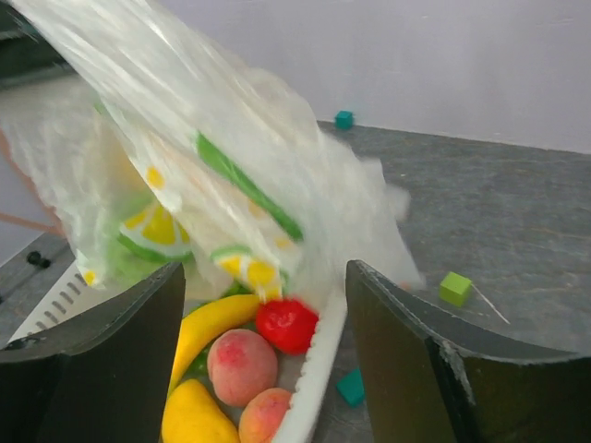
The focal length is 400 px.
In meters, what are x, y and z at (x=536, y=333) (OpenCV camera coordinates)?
(0.245, 0.115, 0.421)

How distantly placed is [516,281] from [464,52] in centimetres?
34.6

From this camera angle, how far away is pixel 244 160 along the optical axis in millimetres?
163

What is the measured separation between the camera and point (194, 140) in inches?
6.23

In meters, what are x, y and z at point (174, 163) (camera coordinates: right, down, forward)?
(-0.053, -0.025, 0.169)

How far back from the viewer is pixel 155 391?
0.107 meters

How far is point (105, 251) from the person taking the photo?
23.7 centimetres

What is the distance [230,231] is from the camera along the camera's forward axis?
0.570ft

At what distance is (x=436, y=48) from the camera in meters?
0.619

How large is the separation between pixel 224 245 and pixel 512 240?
0.450 m

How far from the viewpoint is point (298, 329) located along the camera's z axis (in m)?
0.400

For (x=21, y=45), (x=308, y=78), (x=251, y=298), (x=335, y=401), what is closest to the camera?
(x=21, y=45)

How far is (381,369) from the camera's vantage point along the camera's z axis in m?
0.105

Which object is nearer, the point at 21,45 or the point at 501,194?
the point at 21,45

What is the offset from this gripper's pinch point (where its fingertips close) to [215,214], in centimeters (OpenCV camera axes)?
(-2.4, -2.1, 2.3)

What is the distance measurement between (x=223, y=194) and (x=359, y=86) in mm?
625

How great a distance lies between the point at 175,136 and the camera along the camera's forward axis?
0.521 ft

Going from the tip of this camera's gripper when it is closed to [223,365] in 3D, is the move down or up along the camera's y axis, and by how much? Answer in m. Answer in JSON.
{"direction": "down", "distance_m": 0.119}

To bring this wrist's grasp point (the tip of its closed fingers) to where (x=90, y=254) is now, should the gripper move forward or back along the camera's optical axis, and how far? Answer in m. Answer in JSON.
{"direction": "forward", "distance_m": 0.089}

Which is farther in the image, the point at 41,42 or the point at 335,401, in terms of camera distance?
the point at 335,401

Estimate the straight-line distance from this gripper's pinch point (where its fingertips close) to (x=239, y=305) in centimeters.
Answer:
30.5

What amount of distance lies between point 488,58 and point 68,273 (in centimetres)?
62.0

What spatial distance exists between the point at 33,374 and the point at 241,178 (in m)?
0.118

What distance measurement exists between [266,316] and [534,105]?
49.9 cm

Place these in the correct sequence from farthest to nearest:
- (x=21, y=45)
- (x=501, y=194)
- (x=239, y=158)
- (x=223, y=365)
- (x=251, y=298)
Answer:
(x=501, y=194) > (x=251, y=298) > (x=223, y=365) > (x=21, y=45) > (x=239, y=158)

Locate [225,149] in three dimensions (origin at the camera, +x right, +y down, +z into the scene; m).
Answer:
(-0.029, -0.029, 0.161)

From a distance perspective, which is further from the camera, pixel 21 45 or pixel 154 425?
pixel 21 45
